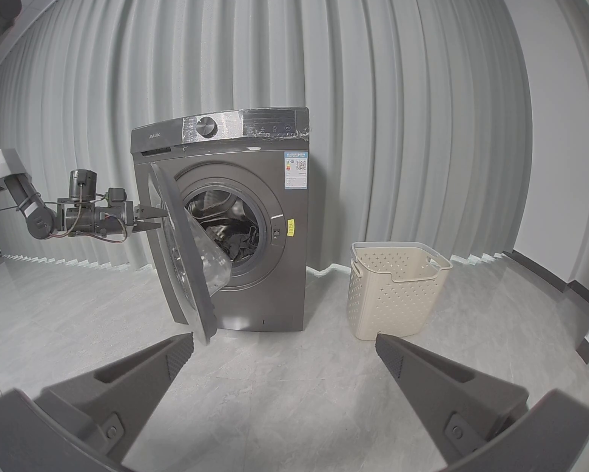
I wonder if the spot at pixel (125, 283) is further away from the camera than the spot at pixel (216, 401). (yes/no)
Yes
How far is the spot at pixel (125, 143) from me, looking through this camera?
About 35.7 inches
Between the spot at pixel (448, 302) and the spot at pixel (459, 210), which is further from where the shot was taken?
The spot at pixel (459, 210)
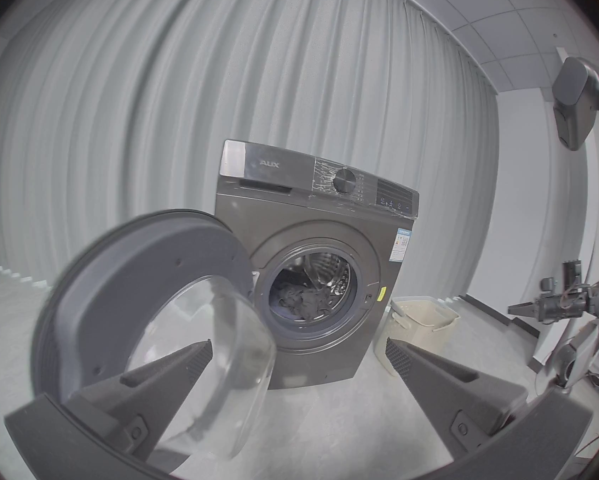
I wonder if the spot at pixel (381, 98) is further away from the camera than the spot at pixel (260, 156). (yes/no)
Yes
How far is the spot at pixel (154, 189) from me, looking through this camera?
About 29.7 inches
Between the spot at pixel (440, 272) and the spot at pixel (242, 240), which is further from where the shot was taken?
The spot at pixel (440, 272)
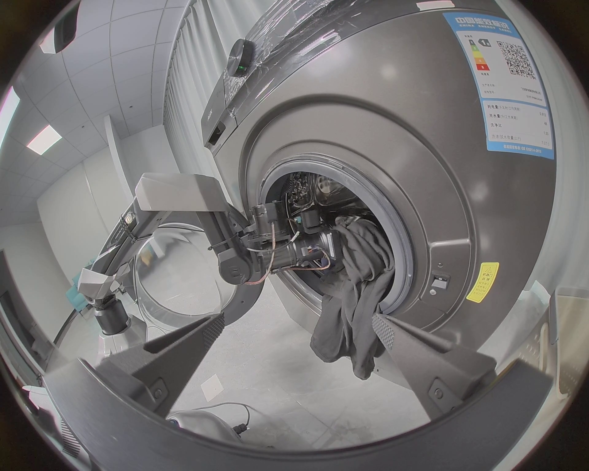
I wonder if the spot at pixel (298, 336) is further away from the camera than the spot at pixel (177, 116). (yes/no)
No
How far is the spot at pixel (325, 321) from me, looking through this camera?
About 12.7 inches
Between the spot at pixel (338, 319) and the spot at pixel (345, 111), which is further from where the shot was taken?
The spot at pixel (338, 319)
